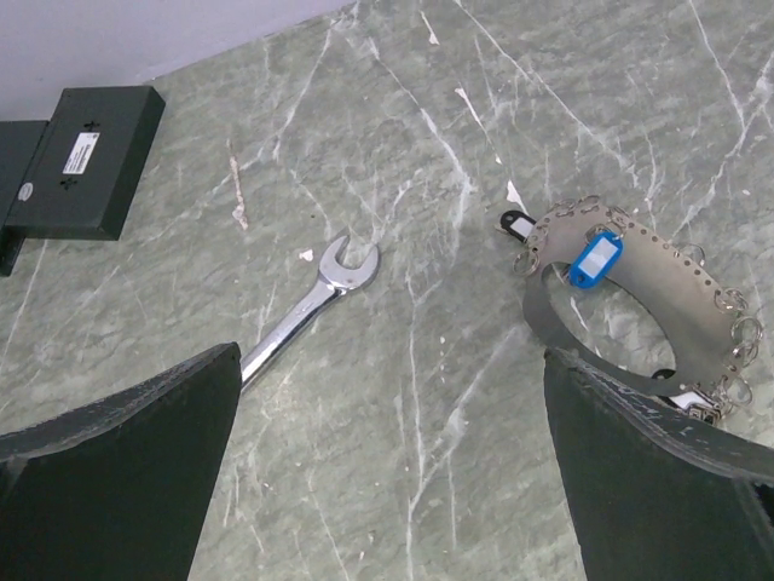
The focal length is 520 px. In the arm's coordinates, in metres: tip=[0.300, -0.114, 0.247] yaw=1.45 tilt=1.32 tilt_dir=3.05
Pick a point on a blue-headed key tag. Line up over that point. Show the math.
Blue-headed key tag: at (604, 251)
Going straight down, the gripper lands at: (446, 461)
Error right in the image ≈ 0.121 m
Error up in the image ≈ 0.144 m
Image right, in the arm's axes = (cos(yaw), sin(yaw)) = (cos(1.45), sin(1.45)) = (0.121, 0.993)
Image up, in the arm's axes = (-sin(yaw), cos(yaw)) = (-0.993, 0.121)
Move = error right * image right + error up * image up = 0.121 * (0.121, 0.993) + 0.144 * (-0.993, 0.121) = (-0.128, 0.138) m
Target = tip + move = (0.300, -0.114) + (-0.128, 0.138) = (0.172, 0.024) m
Length of the move = sqrt((-0.128)^2 + 0.138^2) = 0.188 m
Lined up before moving (within 0.02 m)? 0.188 >= 0.02, so no
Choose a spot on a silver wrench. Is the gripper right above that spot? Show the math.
Silver wrench: at (340, 279)
Going straight down, the gripper lands at: (446, 461)
Error right in the image ≈ -0.081 m
Error up in the image ≈ 0.139 m
Image right, in the arm's axes = (cos(yaw), sin(yaw)) = (cos(1.45), sin(1.45)) = (0.121, 0.993)
Image up, in the arm's axes = (-sin(yaw), cos(yaw)) = (-0.993, 0.121)
Move = error right * image right + error up * image up = -0.081 * (0.121, 0.993) + 0.139 * (-0.993, 0.121) = (-0.148, -0.064) m
Target = tip + move = (0.300, -0.114) + (-0.148, -0.064) = (0.152, -0.178) m
Length of the move = sqrt((-0.148)^2 + (-0.064)^2) = 0.161 m
Lined up (within 0.02 m)? 0.161 >= 0.02, so no
